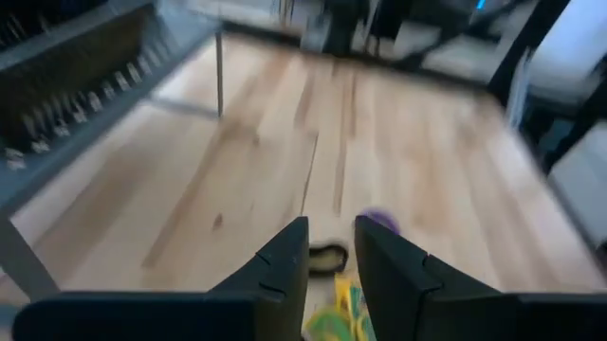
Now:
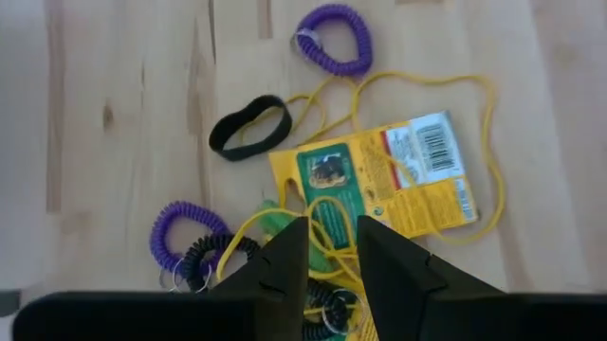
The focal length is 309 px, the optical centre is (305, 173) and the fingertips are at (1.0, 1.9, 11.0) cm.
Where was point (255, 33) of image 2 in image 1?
[330, 205]
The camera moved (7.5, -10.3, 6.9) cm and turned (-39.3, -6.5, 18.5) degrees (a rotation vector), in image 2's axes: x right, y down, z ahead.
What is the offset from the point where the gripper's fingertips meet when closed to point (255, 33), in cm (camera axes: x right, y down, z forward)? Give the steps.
Same point in image 1: (330, 205)
Lens distortion: small
Corrected for the turn = (330, 205) rotated by (39.3, 6.5, -18.5) degrees = (346, -48)
Disparity in x = 346 - 255 = 91 px
Pixels from centre = 346 - 305 = 41 px
Depth = (focal length * move right - pixels from centre * move ahead) / disparity = (309 * 7.5 - 41 * 6.9) / 91 = (2317.5 - 282.9) / 91 = 2034.6 / 91 = 22.4 cm
Right of the camera ~ -3.7 cm
Down from the camera ~ -10.3 cm
From the fingertips = (right, down, depth) - fingertips = (-3.7, -10.3, 22.4) - (1.0, 1.9, 11.0) = (-4.7, -12.2, 11.4) cm
Between the fingers? no
